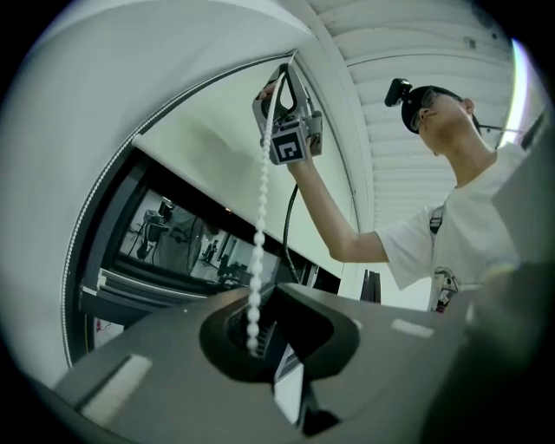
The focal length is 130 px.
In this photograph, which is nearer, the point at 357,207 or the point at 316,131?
the point at 316,131

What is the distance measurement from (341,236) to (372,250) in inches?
3.78

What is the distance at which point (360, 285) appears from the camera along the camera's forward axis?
7.087 feet

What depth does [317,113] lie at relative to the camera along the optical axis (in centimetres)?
21.6

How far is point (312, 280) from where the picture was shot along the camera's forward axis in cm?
64.0

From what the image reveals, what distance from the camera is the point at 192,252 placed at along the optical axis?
0.277 metres

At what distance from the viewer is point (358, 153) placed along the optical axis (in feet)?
3.967

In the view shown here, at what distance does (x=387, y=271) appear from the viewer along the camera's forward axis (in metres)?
2.209

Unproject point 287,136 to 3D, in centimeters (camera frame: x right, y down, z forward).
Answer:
(1.7, -13.3, 18.8)

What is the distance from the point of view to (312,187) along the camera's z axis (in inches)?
10.74

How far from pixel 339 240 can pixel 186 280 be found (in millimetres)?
384

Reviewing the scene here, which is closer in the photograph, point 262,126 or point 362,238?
point 262,126

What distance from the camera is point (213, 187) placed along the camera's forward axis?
25.9 centimetres

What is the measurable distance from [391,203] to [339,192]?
158.9 cm

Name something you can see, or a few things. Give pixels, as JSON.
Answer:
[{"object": "person", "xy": [451, 226]}, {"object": "bead chain", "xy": [258, 234]}]

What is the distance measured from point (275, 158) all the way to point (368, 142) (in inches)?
59.74

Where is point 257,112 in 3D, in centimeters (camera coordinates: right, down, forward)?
(-3.2, -17.8, 17.9)

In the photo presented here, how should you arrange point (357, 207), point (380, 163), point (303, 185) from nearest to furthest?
point (303, 185) → point (380, 163) → point (357, 207)
